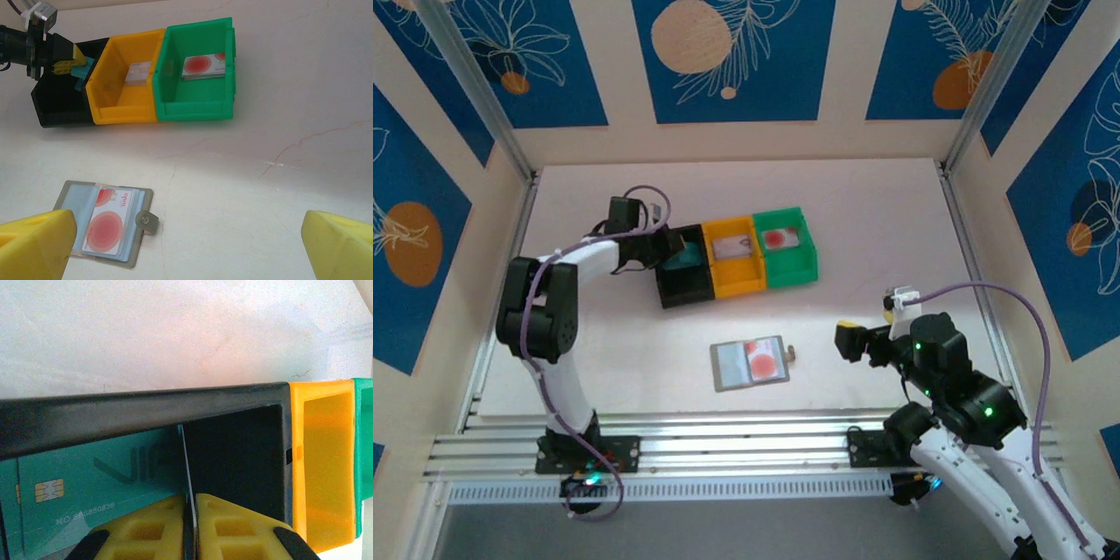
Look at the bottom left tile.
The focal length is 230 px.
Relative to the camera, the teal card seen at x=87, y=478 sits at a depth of 11 cm.
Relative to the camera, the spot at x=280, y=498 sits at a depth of 11 cm.
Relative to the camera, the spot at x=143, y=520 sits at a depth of 7 cm.
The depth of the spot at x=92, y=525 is 11 cm.
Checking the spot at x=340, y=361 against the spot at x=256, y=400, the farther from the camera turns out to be the spot at x=340, y=361.
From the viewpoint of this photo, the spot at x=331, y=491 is 21 cm away.
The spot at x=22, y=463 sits 9 cm from the camera.
